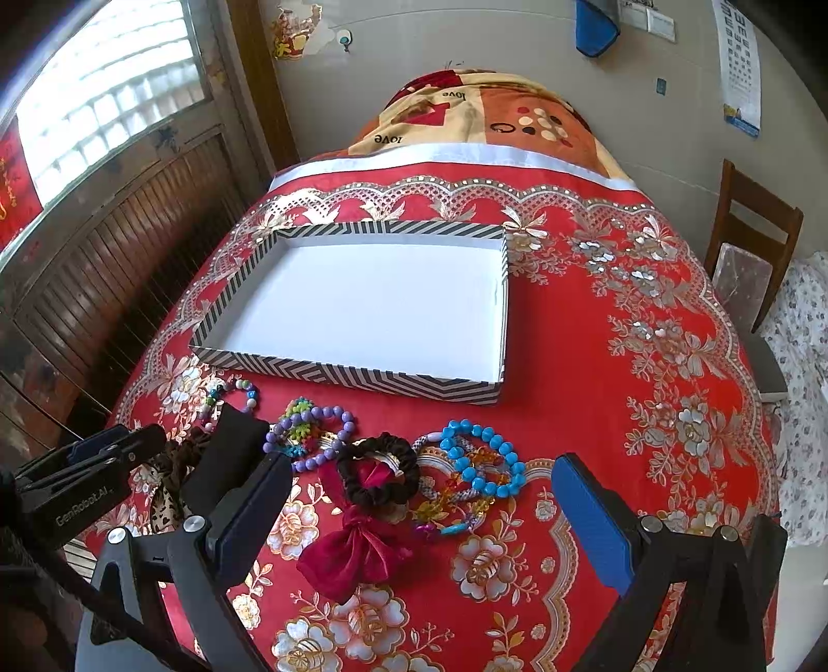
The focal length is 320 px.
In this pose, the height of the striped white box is 0.04 m.
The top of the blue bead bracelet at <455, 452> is 0.02 m above the table.
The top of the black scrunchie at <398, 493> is 0.03 m above the table.
